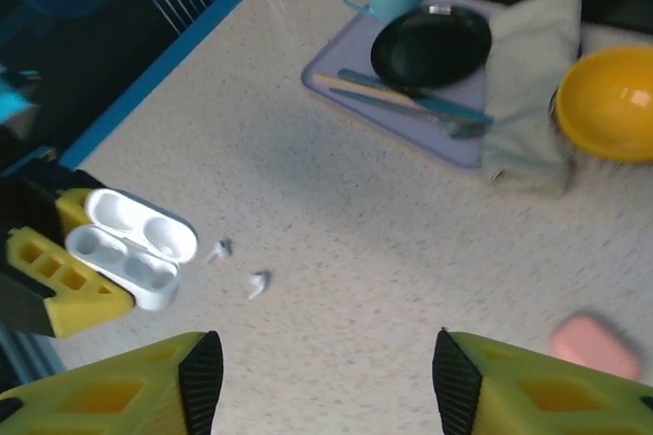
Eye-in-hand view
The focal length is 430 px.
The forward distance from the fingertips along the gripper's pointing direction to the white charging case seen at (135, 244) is 0.118 m.
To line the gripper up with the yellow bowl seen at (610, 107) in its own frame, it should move 0.269 m right and 0.030 m down.
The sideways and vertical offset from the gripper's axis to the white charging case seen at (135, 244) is 0.097 m left and 0.048 m down.
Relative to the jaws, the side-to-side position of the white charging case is 0.097 m left.
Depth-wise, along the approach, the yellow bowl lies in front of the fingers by 0.325 m.
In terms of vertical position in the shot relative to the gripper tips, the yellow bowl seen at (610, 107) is further up.
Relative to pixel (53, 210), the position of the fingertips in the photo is lower.
